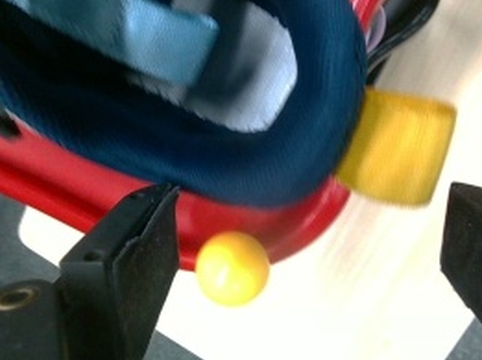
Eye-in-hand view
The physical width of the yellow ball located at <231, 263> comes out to 30mm.
